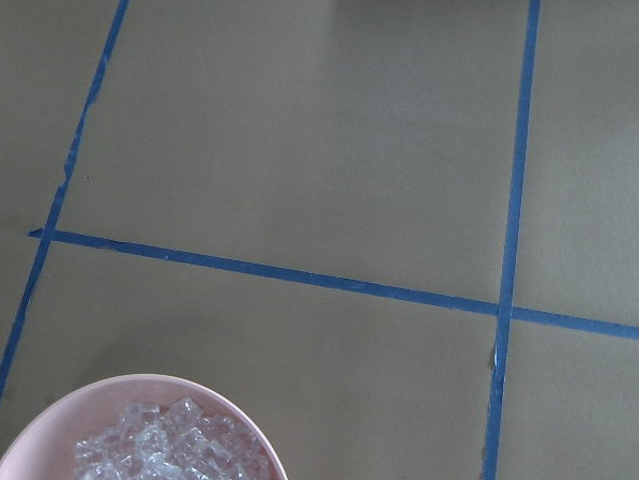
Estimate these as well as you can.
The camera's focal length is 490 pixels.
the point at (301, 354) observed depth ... 0.407 m
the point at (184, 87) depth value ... 0.471 m
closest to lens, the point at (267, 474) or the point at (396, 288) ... the point at (267, 474)
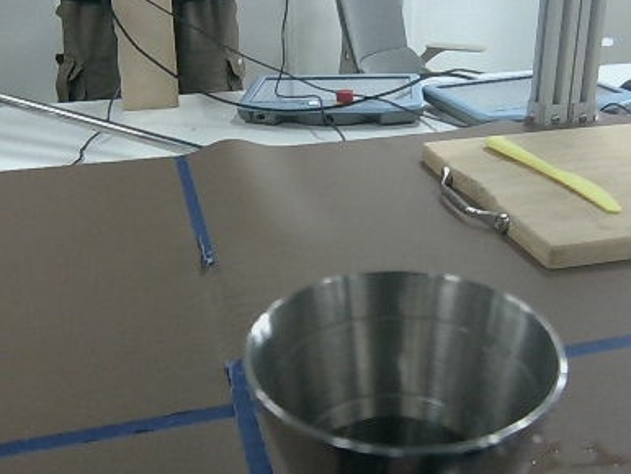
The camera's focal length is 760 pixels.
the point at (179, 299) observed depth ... 0.469 m
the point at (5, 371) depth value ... 0.402 m
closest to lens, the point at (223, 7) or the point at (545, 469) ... the point at (545, 469)
